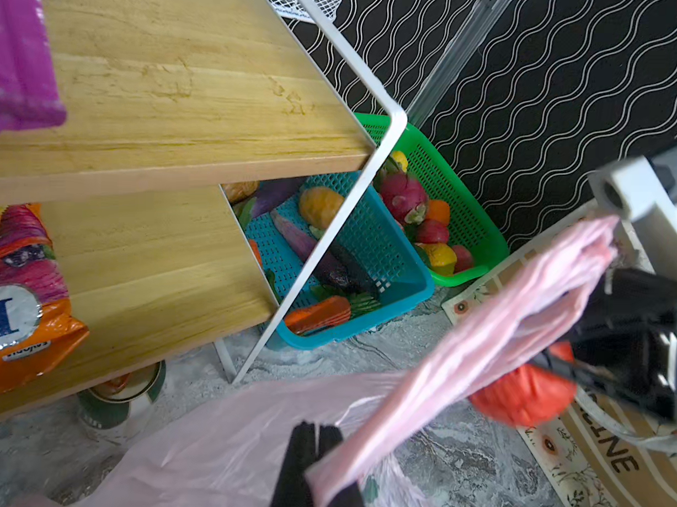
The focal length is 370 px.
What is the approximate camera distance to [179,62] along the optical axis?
0.165m

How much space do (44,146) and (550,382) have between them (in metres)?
0.272

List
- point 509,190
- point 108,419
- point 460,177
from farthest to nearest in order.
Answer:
point 460,177, point 509,190, point 108,419

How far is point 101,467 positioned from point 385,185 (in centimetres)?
57.9

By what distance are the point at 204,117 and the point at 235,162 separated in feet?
0.082

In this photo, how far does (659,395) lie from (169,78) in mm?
295

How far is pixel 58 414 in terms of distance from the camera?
1.119 ft

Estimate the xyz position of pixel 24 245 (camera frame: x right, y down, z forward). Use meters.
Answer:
(-0.198, -0.005, 0.222)

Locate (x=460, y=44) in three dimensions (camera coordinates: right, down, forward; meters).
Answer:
(0.240, -0.390, 0.730)

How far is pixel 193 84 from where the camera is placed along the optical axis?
162mm

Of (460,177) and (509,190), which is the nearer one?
(509,190)

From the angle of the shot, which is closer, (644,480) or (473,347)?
(473,347)

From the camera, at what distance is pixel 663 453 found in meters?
0.448

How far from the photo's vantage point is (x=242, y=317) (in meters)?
0.302

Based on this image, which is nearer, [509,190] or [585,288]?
[585,288]

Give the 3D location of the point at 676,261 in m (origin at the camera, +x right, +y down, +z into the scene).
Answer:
(0.207, 0.004, 0.239)

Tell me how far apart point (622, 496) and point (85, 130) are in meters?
0.664

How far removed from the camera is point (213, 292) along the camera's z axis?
301 millimetres

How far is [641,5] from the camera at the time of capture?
545 mm

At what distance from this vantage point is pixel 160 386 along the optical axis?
30.2 cm

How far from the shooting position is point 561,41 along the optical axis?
625 mm

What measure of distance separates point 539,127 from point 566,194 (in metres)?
0.122

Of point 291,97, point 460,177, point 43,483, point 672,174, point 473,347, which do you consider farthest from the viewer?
point 460,177
